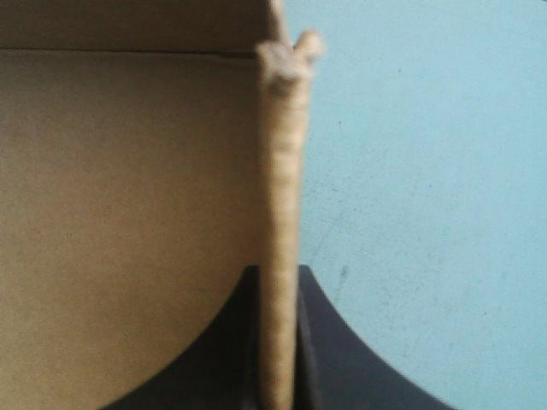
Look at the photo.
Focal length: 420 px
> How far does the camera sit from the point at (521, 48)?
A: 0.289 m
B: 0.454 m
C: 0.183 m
B
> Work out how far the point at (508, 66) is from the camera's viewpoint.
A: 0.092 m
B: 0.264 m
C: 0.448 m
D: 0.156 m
C
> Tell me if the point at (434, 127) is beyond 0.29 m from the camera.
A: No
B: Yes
B
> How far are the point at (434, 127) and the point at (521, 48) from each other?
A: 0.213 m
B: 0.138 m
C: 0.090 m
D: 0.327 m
B
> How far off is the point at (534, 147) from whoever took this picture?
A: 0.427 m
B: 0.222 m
A
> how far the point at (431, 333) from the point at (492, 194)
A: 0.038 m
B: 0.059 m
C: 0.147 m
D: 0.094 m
C
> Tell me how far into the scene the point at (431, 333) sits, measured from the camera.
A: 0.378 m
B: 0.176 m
A
